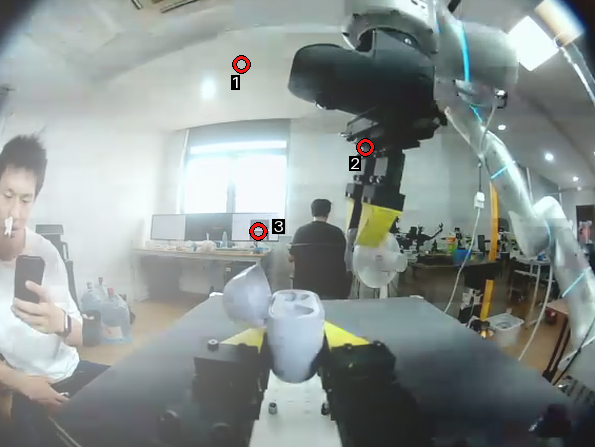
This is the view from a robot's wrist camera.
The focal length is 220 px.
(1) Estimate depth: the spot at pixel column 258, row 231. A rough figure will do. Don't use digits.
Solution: two hundred forty-nine centimetres
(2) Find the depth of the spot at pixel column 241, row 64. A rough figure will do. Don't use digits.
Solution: one hundred seventy-nine centimetres
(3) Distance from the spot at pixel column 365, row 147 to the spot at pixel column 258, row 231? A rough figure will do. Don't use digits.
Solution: two hundred thirty-six centimetres
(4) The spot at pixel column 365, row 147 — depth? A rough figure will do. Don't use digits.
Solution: nineteen centimetres
